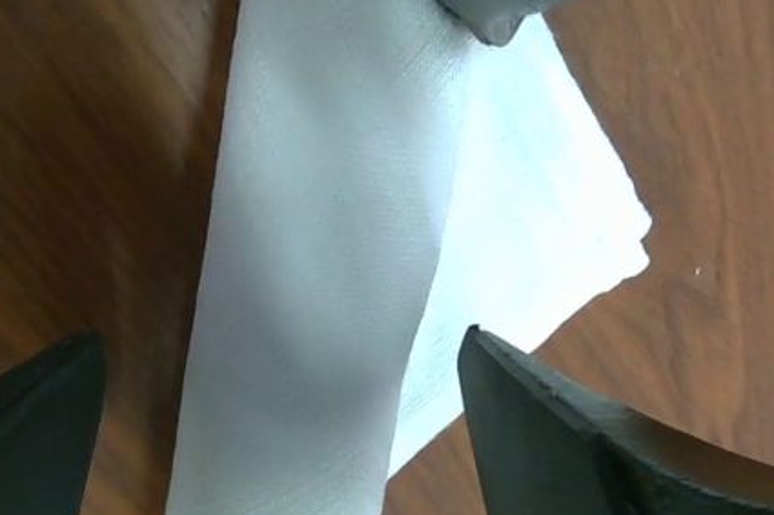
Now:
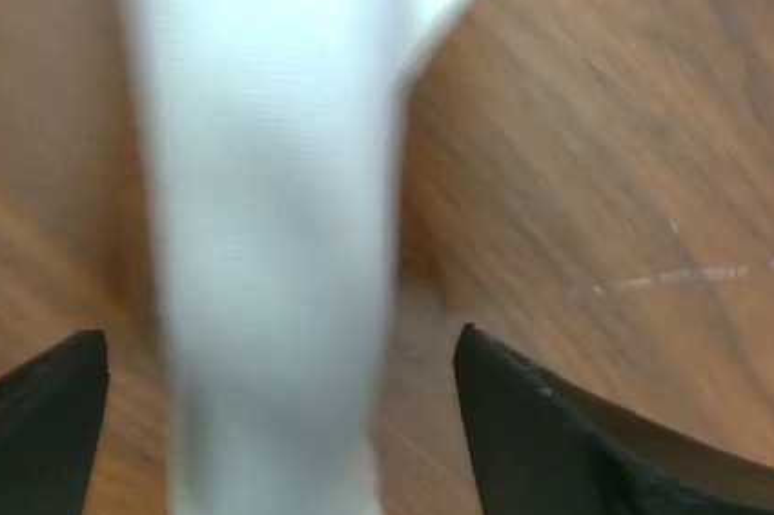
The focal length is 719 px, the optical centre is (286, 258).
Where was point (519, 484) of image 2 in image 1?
on the gripper
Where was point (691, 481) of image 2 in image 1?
on the gripper
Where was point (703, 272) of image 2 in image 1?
hidden
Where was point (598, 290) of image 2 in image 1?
hidden
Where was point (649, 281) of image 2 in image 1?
hidden
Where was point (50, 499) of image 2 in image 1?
on the gripper
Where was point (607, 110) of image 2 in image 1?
[584, 366]
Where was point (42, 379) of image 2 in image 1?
on the gripper
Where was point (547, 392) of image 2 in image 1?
on the gripper
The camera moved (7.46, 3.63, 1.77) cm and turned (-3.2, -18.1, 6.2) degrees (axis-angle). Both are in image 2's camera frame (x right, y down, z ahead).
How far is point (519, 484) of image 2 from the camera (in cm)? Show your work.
In image 1: it moves with the camera, so can't triangulate
Estimated depth ≈ 11.0 cm
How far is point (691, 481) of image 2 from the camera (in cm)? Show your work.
In image 1: it moves with the camera, so can't triangulate
Estimated depth ≈ 7.1 cm
